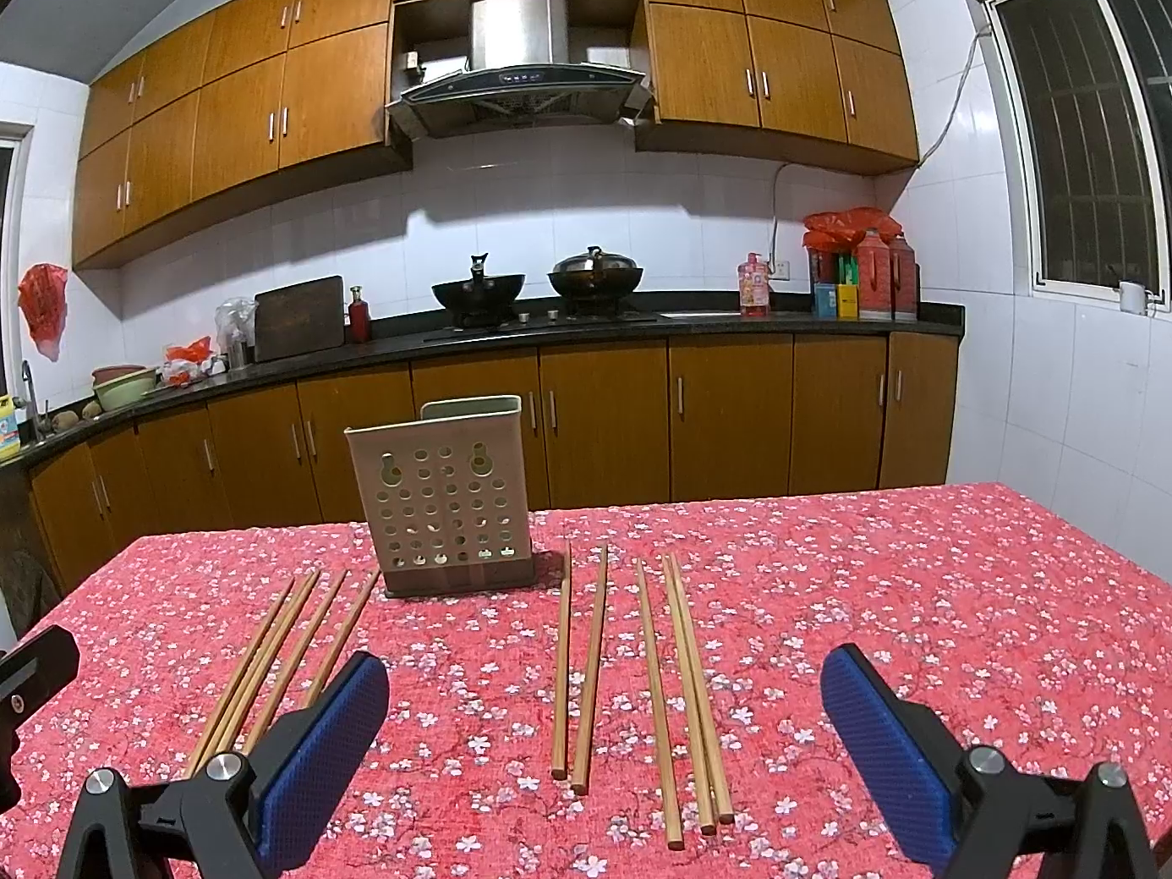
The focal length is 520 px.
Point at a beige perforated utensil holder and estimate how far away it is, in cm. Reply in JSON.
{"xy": [440, 482], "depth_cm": 37.0}
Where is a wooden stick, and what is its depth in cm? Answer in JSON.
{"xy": [647, 616], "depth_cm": 35.8}
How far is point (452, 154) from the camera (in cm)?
164.1
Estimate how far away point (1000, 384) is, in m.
1.41
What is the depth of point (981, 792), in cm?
5.4
